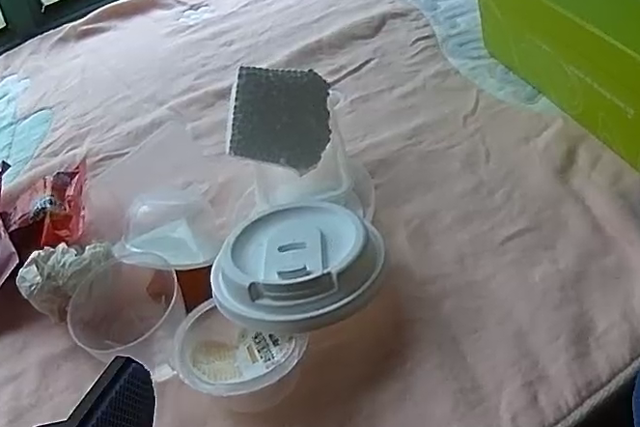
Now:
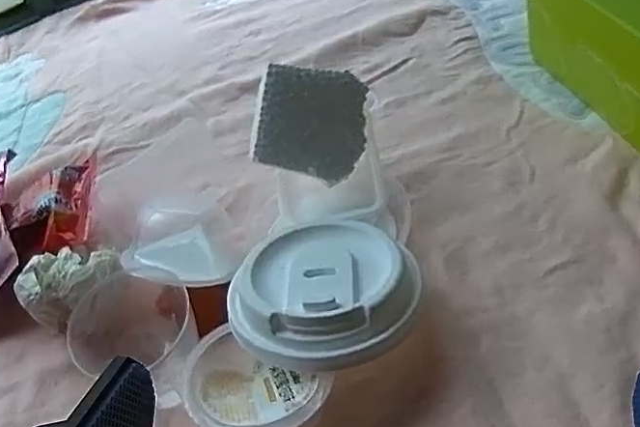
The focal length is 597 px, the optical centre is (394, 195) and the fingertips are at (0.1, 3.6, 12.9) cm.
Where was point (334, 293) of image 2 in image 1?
[305, 262]
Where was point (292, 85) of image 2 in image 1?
[261, 85]
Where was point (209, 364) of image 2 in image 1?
[198, 335]
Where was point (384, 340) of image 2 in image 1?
[352, 301]
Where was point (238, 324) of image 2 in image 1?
[221, 296]
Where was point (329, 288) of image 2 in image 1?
[301, 258]
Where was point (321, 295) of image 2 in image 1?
[294, 264]
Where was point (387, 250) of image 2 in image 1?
[351, 223]
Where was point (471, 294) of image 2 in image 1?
[434, 263]
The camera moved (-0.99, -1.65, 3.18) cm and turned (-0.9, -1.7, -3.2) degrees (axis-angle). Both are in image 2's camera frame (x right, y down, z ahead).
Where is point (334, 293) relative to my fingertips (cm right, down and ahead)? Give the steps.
Same point in image 1: (305, 262)
Lens distortion: small
Corrected for the turn = (305, 262) rotated by (0.9, 1.7, 3.2) degrees = (320, 248)
Parallax in y = 248 - 293 = -45 px
Pixels from centre = 248 - 195 = 53 px
Depth = (focal length * move down - pixels from centre * move ahead) / parallax = (597 * (-1.65) - 53 * 3.18) / (-45) = (-985.05 - 168.54) / (-45) = -1153.59 / (-45) = 25.6 cm
Right of the camera = (x - centre x) * depth / focal length = (334 - 394) * 25.6 / 597 = -2.6 cm
Down from the camera = (y - centre y) * depth / focal length = (293 - 195) * 25.6 / 597 = 4.2 cm
From the fingertips = (right, down, depth) - fingertips = (-2.6, 4.2, 25.6) - (0.1, 3.6, 12.9) = (-2.7, 0.6, 12.7) cm
Between the fingers? no
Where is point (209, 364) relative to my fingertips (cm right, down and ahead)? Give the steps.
Same point in image 1: (198, 335)
Lens distortion: large, but it has little effect on this depth
Corrected for the turn = (198, 335) rotated by (0.9, 1.7, 3.2) degrees = (211, 313)
Parallax in y = 313 - 364 = -51 px
Pixels from centre = 313 - 195 = 118 px
Depth = (focal length * move down - pixels from centre * move ahead) / parallax = (597 * (-1.65) - 118 * 3.18) / (-51) = (-985.05 - 375.24) / (-51) = -1360.29 / (-51) = 26.7 cm
Right of the camera ≈ -8.8 cm
Down from the camera ≈ 8.1 cm
From the fingertips = (right, down, depth) - fingertips = (-8.8, 8.1, 26.7) - (0.1, 3.6, 12.9) = (-8.9, 4.5, 13.8) cm
Between the fingers? no
